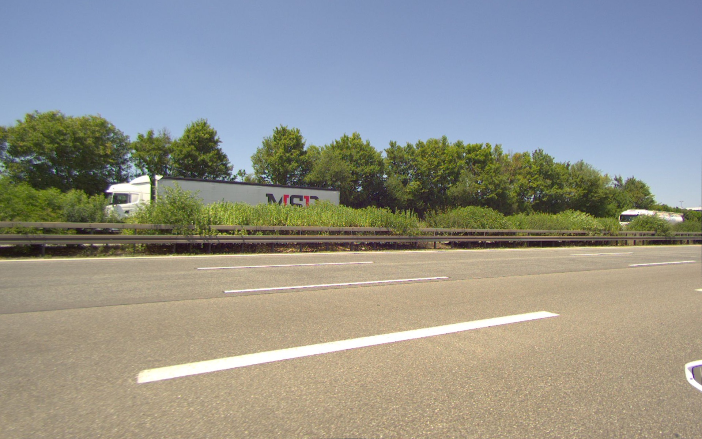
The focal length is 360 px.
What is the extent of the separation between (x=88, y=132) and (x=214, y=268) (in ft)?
99.1

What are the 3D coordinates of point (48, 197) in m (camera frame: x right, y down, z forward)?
(-11.31, -0.88, 13.33)

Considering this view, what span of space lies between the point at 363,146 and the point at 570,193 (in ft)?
136

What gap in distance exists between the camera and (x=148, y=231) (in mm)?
13999

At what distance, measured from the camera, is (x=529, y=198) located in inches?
2644

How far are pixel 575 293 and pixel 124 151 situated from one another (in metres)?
37.7

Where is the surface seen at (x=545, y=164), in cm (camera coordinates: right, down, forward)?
(3255, -941, 6113)

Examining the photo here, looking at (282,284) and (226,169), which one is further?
(226,169)

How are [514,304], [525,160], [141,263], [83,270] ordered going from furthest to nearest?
[525,160]
[141,263]
[83,270]
[514,304]

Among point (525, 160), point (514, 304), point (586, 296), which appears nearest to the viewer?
point (514, 304)

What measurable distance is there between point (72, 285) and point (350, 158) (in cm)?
4023

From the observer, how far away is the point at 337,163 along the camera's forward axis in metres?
40.2

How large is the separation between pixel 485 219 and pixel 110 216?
1993cm

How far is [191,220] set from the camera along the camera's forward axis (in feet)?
48.5

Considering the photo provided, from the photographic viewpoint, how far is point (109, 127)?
110 feet

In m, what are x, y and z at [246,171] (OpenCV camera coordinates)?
(-12.43, -5.65, 41.89)

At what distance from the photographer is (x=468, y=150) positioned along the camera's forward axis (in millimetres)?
58375

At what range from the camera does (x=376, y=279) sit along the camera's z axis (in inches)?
344

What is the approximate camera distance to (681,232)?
110 ft

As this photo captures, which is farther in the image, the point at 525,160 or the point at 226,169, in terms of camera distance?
the point at 525,160

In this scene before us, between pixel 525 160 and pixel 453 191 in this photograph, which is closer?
pixel 453 191

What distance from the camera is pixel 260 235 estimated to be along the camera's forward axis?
15.6 meters

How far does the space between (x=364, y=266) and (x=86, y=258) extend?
8794mm
